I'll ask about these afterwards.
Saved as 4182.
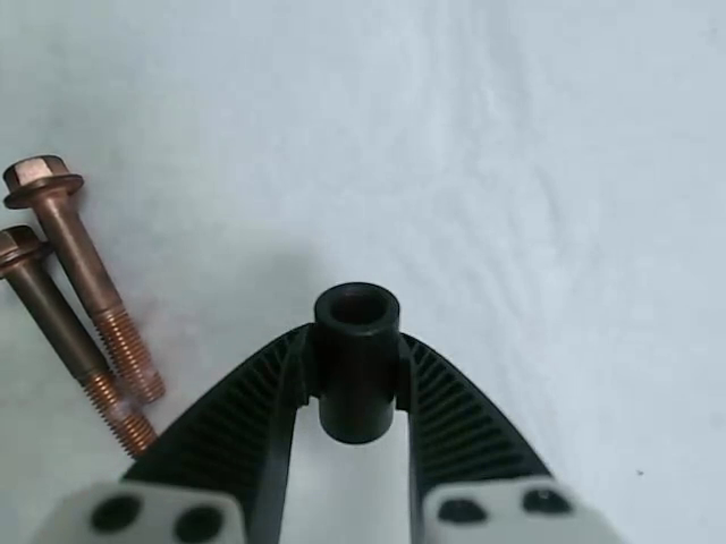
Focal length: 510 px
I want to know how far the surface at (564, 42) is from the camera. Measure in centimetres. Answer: Approximately 13.9 centimeters.
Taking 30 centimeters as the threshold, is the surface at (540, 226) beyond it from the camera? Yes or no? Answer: No.
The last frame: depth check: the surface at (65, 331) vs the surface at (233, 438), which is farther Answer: The surface at (65, 331).
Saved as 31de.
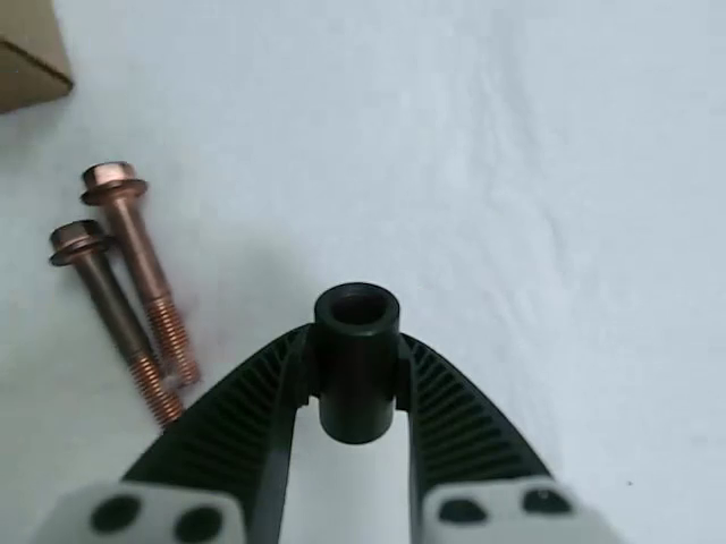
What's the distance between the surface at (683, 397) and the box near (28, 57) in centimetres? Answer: Approximately 22.8 centimeters.
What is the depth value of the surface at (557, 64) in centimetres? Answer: Approximately 16.5 centimeters.
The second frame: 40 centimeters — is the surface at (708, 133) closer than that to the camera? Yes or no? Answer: Yes.
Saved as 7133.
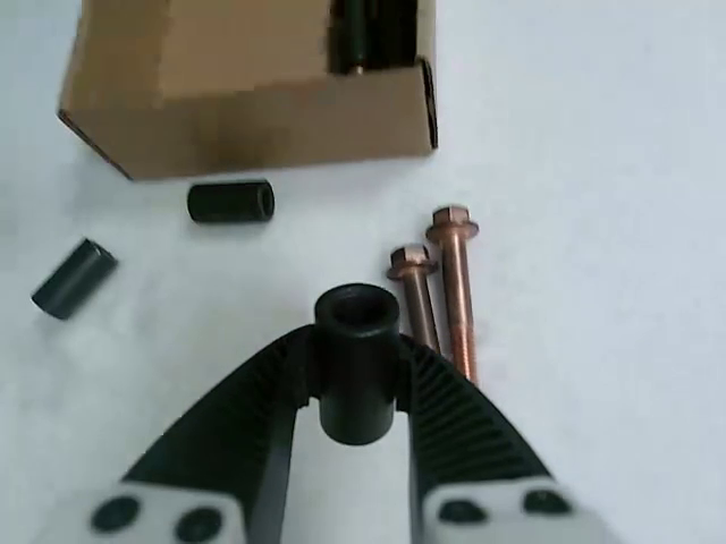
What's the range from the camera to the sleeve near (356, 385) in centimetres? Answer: Approximately 12.2 centimeters.
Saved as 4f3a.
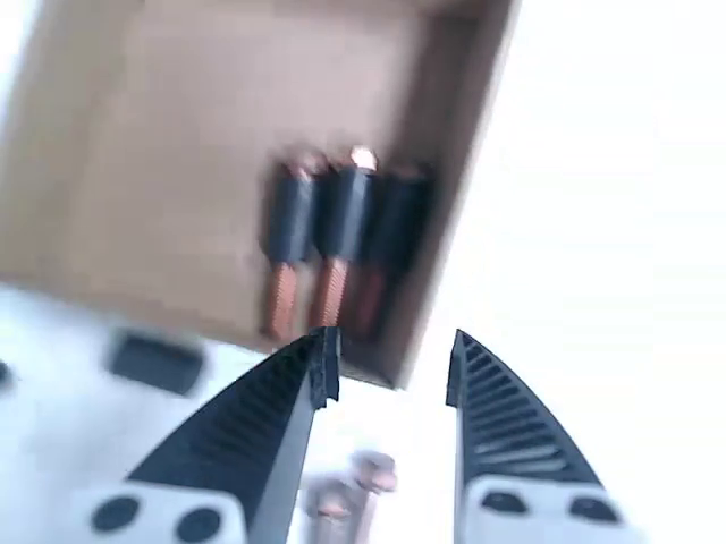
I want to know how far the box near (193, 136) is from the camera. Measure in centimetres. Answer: Approximately 21.0 centimeters.
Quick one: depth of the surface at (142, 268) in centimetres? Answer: Approximately 20.6 centimeters.
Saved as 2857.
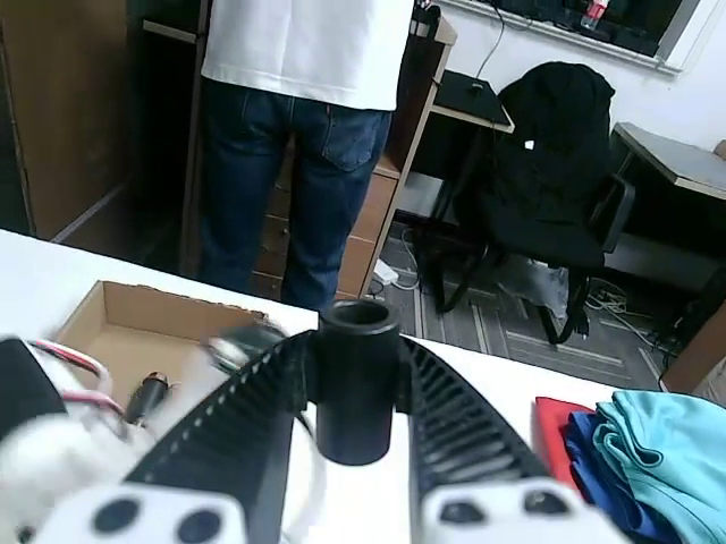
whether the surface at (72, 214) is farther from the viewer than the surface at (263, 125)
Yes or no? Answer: Yes.
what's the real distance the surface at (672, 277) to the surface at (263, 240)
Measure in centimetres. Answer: Approximately 202.5 centimeters.
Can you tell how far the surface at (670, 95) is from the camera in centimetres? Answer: Approximately 205.6 centimeters.
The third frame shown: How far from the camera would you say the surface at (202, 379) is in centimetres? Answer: Approximately 20.8 centimeters.
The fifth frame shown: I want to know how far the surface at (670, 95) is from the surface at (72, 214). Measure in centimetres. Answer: Approximately 217.5 centimeters.
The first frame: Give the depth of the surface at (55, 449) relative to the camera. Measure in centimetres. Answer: Approximately 15.9 centimeters.
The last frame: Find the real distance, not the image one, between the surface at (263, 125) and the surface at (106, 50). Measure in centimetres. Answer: Approximately 71.6 centimeters.
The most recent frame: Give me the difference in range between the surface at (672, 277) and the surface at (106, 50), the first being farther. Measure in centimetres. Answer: Approximately 115.6 centimeters.
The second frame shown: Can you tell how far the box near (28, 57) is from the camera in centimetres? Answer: Approximately 15.7 centimeters.
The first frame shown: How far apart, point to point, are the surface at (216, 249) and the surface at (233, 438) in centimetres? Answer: Approximately 7.5 centimeters.
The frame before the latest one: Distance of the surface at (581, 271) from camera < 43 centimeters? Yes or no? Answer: Yes.
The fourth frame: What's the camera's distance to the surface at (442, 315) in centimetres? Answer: Approximately 21.2 centimeters.
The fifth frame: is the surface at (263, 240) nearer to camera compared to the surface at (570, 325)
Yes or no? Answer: Yes.
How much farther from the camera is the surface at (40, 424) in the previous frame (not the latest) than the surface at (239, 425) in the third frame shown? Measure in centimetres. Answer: 10.8 centimeters.
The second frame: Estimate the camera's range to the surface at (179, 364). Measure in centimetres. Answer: Approximately 16.4 centimeters.
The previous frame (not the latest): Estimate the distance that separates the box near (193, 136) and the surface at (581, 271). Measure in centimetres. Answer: Approximately 17.0 centimeters.
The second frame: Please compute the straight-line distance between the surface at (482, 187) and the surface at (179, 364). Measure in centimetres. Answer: Approximately 11.3 centimeters.
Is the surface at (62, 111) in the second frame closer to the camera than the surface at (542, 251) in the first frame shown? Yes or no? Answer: No.
